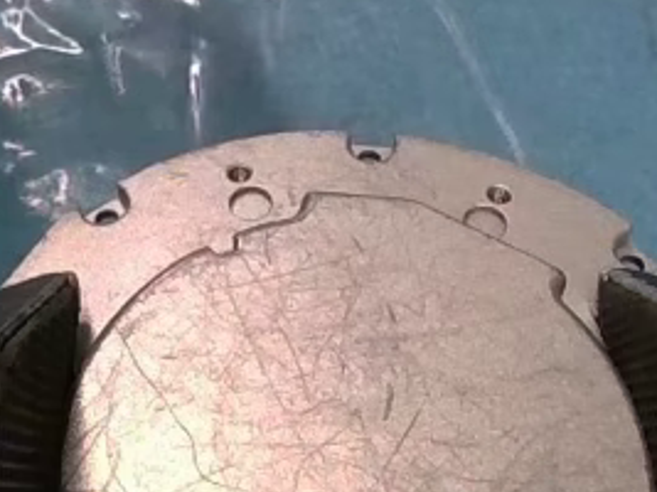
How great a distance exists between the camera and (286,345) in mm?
94

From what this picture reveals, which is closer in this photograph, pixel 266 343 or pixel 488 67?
pixel 266 343

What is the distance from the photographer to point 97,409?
0.09m

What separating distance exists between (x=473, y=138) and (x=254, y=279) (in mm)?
90

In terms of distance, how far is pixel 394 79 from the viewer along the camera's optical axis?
0.19 metres

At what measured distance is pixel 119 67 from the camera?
0.19m

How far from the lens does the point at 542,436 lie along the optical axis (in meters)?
0.09

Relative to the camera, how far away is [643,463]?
8.8 cm

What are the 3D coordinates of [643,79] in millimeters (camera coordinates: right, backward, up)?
(60, -190, 32)

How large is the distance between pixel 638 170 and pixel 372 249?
0.09 meters

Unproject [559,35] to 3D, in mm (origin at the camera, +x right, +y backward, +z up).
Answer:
(46, -197, 42)

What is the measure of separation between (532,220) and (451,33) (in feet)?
0.31

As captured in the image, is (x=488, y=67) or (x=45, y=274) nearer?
(x=45, y=274)

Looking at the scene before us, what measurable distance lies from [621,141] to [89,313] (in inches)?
4.50

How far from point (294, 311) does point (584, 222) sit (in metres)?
0.04

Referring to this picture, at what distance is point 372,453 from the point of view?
0.284 ft

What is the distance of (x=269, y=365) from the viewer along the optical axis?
0.09 metres

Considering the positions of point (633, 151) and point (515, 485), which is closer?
point (515, 485)

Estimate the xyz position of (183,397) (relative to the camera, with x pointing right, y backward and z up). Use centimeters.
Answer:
(-1.3, -8.9, -1.4)

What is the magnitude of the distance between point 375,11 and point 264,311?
4.67 inches

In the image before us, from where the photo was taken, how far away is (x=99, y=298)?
0.328 ft
